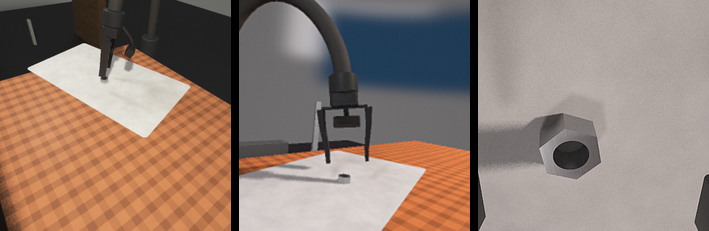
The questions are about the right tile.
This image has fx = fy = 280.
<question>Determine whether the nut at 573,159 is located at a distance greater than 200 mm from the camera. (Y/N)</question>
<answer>N</answer>
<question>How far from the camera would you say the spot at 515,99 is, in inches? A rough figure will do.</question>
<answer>5 in</answer>
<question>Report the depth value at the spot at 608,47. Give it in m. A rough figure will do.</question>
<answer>0.12 m</answer>
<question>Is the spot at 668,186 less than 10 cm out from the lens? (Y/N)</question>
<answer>N</answer>
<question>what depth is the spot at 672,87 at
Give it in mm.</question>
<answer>130 mm</answer>
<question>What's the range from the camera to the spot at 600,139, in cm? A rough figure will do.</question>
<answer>14 cm</answer>
